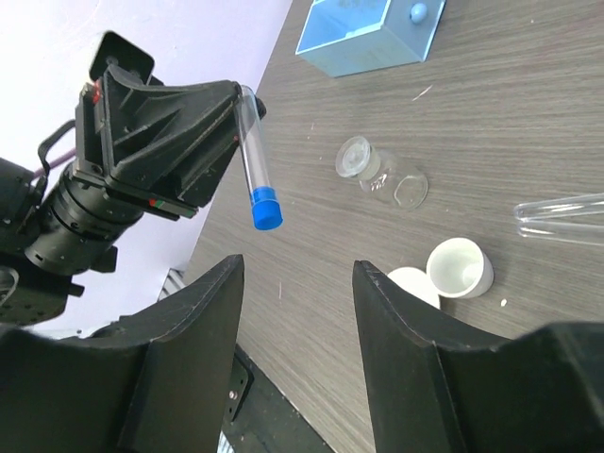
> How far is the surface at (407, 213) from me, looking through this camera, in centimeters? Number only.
36.9
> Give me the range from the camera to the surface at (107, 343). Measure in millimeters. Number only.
64
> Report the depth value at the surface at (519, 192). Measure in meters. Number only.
0.291
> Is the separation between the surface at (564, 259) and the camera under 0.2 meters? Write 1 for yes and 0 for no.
0
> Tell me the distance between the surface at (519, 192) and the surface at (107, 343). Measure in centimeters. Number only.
31.1
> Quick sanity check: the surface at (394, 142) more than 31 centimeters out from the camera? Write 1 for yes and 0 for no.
1
